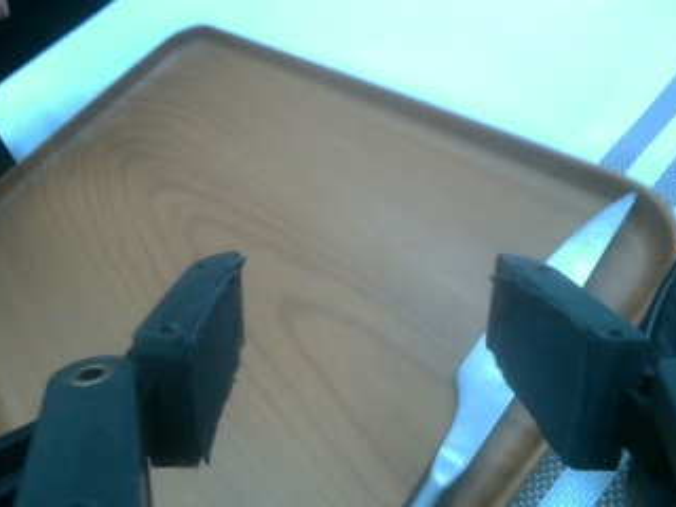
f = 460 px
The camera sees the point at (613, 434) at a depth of 7.3 centimetres.
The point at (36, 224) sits 30.1 centimetres from the camera.
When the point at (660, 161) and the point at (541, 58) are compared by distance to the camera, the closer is the point at (660, 161).
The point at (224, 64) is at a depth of 33.7 centimetres.
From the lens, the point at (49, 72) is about 43.1 centimetres away.
